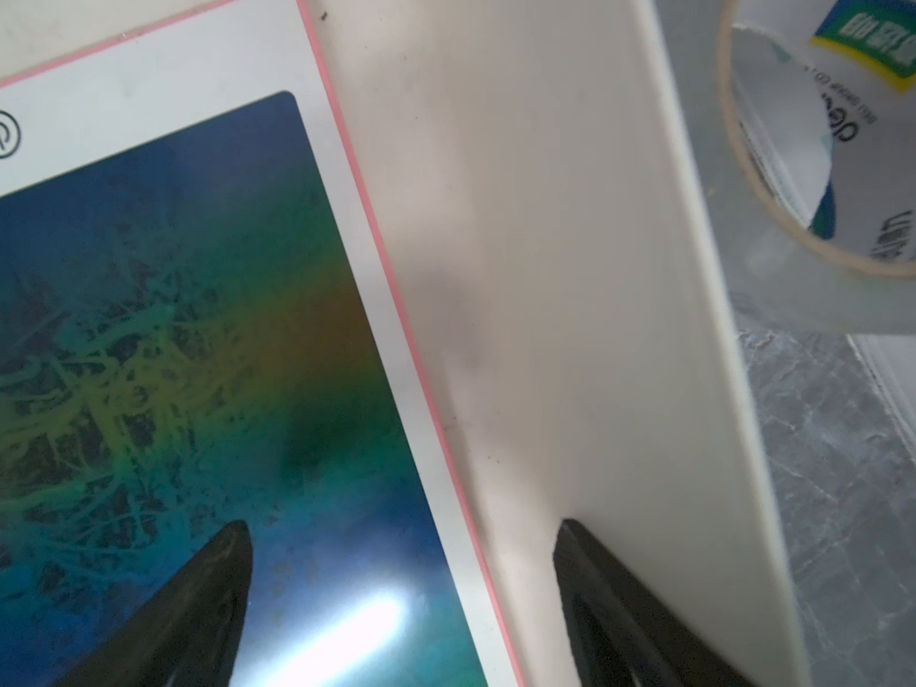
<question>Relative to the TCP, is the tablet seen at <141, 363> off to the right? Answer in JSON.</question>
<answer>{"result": false}</answer>
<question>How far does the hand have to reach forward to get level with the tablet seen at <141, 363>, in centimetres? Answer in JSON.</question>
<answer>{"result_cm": 3.9}</answer>
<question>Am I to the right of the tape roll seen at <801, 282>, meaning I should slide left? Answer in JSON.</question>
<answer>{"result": false}</answer>
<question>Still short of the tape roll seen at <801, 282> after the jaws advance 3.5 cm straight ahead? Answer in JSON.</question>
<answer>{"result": false}</answer>
